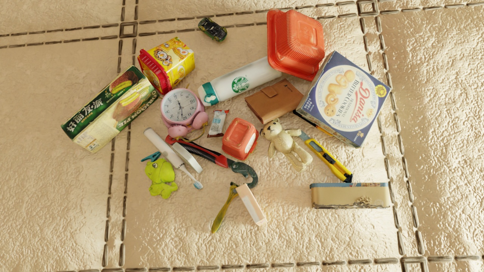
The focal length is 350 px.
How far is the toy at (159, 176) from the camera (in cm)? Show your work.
Opposite edges: (157, 159), (166, 198)
Physical size parallel to the image plane ≈ 10.3 cm
Size in the image = √((166 - 157)² + (198 - 159)²) = 40 px
Depth = focal length · physical size / size in the image = 350 · 10.3 / 40 = 90.1 cm
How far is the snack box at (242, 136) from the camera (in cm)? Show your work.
Opposite edges: (248, 122), (231, 156)
Physical size parallel to the image plane ≈ 9.7 cm
Size in the image = √((248 - 231)² + (156 - 122)²) = 38 px
Depth = focal length · physical size / size in the image = 350 · 9.7 / 38 = 89.3 cm
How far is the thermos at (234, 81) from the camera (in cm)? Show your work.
Opposite edges: (200, 99), (272, 68)
Physical size parallel to the image plane ≈ 21.0 cm
Size in the image = √((272 - 200)² + (99 - 68)²) = 78 px
Depth = focal length · physical size / size in the image = 350 · 21.0 / 78 = 94.2 cm
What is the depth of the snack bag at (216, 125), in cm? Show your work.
Opposite edges: (221, 110), (215, 137)
Physical size parallel to the image plane ≈ 7.3 cm
Size in the image = √((221 - 215)² + (137 - 110)²) = 28 px
Depth = focal length · physical size / size in the image = 350 · 7.3 / 28 = 91.2 cm
